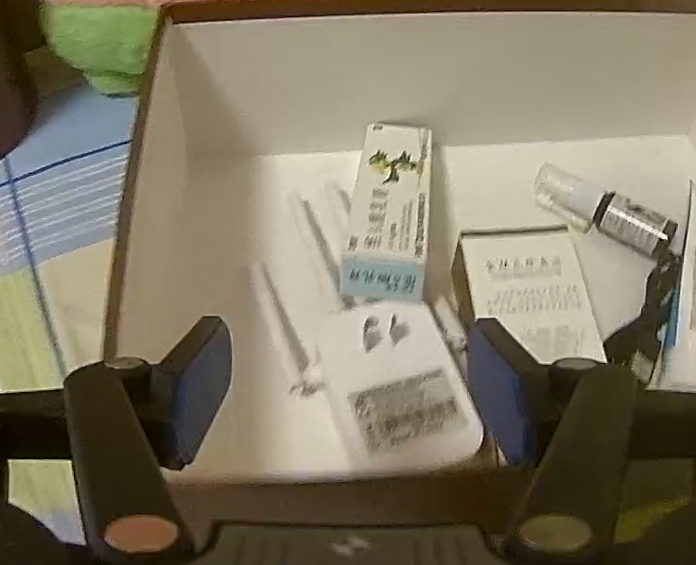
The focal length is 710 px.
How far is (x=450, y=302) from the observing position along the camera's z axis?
36.0 centimetres

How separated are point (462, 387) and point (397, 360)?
0.104ft

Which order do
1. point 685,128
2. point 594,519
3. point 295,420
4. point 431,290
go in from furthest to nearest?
1. point 685,128
2. point 431,290
3. point 295,420
4. point 594,519

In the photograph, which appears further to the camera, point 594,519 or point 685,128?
point 685,128

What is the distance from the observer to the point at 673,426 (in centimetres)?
9.3

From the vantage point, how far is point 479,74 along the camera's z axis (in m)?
0.383

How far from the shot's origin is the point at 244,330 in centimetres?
35.4

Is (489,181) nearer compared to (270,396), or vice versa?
(270,396)

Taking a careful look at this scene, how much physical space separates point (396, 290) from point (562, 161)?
0.564ft

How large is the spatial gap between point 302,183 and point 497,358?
30.2 cm

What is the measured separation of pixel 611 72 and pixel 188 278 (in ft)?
0.893

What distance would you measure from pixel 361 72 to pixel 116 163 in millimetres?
167

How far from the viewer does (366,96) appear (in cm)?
39.1

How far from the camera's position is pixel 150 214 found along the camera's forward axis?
30.1cm

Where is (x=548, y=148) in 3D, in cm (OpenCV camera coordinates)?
(12.9, -8.3, 43.4)

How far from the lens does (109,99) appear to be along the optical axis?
456 mm

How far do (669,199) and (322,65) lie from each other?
232mm

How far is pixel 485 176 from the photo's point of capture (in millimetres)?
421

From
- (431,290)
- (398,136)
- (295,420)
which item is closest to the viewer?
(295,420)

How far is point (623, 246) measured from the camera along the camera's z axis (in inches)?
15.46

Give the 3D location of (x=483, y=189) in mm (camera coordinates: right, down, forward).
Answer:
(81, -55, 416)

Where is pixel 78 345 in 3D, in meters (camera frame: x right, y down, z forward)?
(-0.141, 0.036, 0.354)

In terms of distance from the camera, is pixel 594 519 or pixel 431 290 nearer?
pixel 594 519
